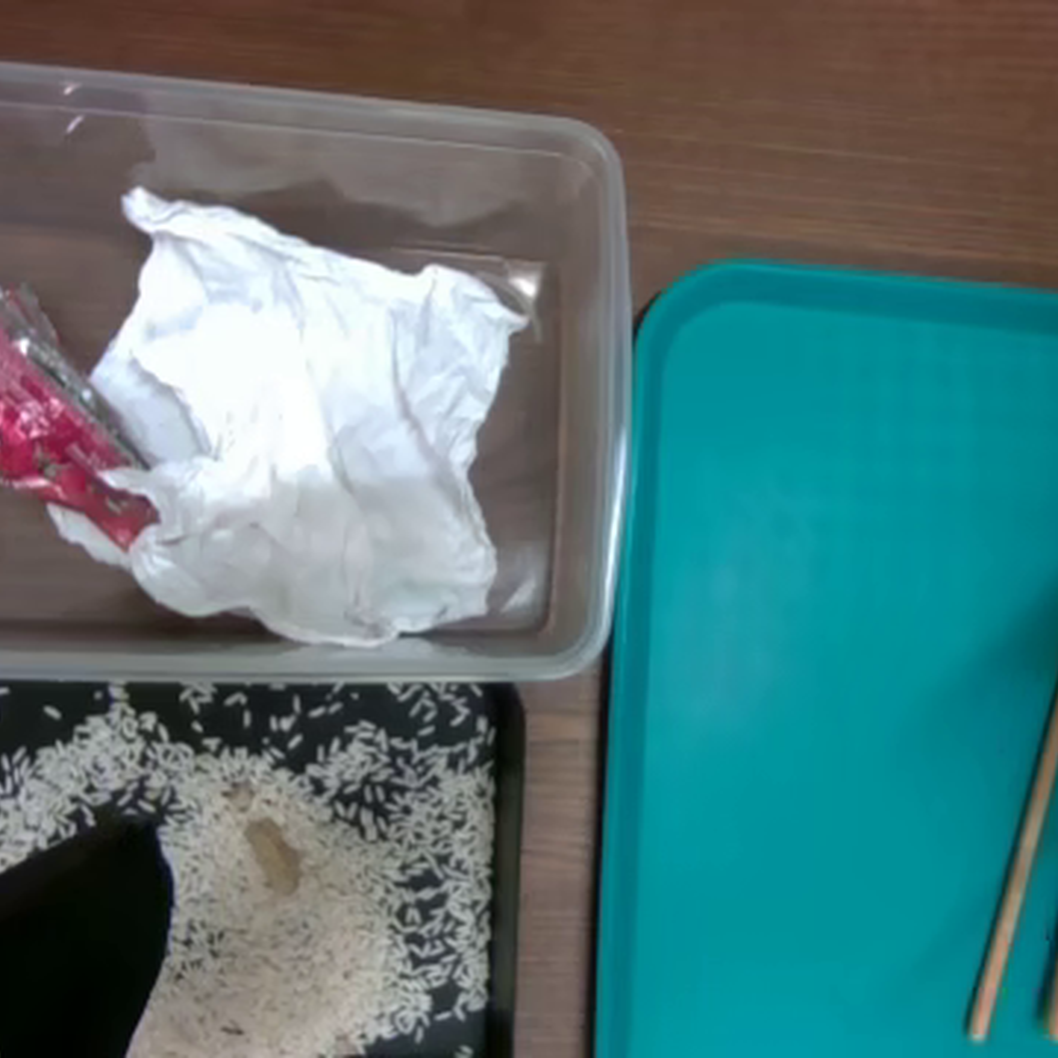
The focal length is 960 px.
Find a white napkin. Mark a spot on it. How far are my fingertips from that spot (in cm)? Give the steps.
Where the fingertips would meet: at (622, 869), depth: about 9.5 cm
White napkin: at (295, 377), depth: about 37.3 cm
Forward = object depth - fingertip depth = 37.3 - 9.5 = 27.8 cm
Right of the fingertips: about -13.1 cm
Down from the fingertips: about -9.4 cm
Straight-line distance = sqrt(forward^2 + right^2 + down^2) = sqrt(27.8^2 + (-13.1)^2 + (-9.4)^2) = 32.1 cm
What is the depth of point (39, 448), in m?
0.343
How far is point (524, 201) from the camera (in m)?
0.360
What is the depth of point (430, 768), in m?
0.381
